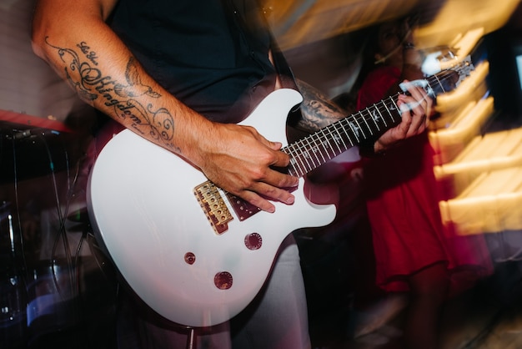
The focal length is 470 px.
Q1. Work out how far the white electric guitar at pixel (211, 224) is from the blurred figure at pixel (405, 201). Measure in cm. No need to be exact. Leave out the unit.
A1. 102

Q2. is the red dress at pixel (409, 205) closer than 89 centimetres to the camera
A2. No

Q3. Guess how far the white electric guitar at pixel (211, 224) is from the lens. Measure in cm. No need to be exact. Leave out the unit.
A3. 97

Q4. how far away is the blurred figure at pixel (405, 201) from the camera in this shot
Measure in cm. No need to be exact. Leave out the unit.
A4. 176

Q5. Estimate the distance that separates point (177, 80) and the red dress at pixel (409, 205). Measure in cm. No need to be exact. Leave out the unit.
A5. 109

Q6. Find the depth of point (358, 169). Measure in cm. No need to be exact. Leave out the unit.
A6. 189

